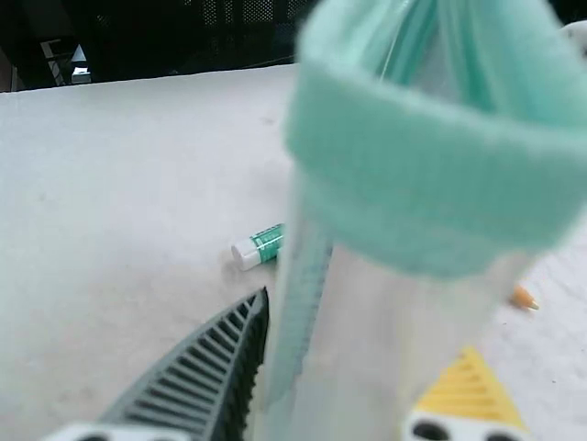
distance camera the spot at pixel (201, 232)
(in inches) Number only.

12.0

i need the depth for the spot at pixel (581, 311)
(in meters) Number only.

0.276

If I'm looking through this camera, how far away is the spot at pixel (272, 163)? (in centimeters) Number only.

36.5

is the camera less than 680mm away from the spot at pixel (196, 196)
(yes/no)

Yes

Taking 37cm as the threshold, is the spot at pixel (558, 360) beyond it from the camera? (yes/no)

No

